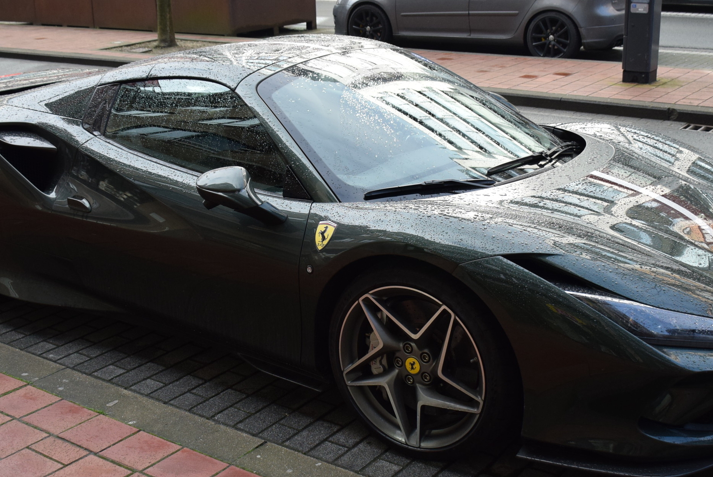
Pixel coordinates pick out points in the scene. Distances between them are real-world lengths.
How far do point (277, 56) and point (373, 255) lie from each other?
1.28 metres

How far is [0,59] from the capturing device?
579 inches

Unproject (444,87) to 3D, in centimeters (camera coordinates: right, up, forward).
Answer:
(40, 69, 432)

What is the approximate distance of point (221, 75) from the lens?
3957 mm

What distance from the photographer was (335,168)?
3582mm

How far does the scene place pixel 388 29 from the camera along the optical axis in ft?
46.0

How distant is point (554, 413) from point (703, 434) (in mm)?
446

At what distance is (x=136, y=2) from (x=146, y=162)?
13.7m

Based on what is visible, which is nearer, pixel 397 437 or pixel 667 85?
pixel 397 437

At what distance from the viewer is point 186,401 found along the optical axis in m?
3.91

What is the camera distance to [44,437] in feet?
11.7

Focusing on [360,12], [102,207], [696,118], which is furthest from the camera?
[360,12]

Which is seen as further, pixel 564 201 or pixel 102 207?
pixel 102 207

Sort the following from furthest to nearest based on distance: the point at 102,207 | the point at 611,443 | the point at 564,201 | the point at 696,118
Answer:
the point at 696,118
the point at 102,207
the point at 564,201
the point at 611,443

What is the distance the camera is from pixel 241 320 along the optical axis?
3725 mm

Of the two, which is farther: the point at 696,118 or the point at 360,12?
the point at 360,12

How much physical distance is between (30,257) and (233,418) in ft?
4.55

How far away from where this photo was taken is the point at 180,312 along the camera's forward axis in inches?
155

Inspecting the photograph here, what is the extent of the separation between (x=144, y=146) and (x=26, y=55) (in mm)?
11409

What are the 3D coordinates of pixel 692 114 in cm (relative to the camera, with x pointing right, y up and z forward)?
(329, 122, 925)

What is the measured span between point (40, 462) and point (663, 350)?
2.15 meters

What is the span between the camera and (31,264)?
4.45 m

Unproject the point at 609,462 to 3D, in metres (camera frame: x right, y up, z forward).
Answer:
(0.79, -0.70, 2.99)
